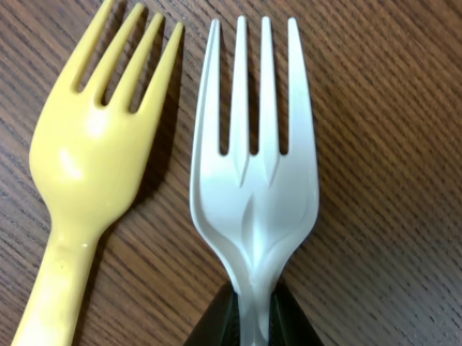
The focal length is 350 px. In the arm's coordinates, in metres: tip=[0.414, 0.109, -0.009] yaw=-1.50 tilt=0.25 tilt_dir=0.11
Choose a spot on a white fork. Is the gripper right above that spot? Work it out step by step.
White fork: at (253, 191)
Going straight down, the gripper lands at: (254, 299)
Error right in the picture ≈ 0.000 m
Error up in the picture ≈ 0.031 m
Picture right, in the arm's axes = (cos(yaw), sin(yaw)) = (cos(-1.50), sin(-1.50)) = (0.071, -0.997)
Picture up, in the arm's axes = (-sin(yaw), cos(yaw)) = (0.997, 0.071)
Move = error right * picture right + error up * picture up = 0.000 * (0.071, -0.997) + 0.031 * (0.997, 0.071) = (0.031, 0.002) m
New position = tip + move = (0.414, 0.109) + (0.031, 0.002) = (0.445, 0.111) m
Length of the move = sqrt(0.031^2 + 0.002^2) = 0.031 m
Lined up (within 0.02 m)? 0.031 >= 0.02, so no
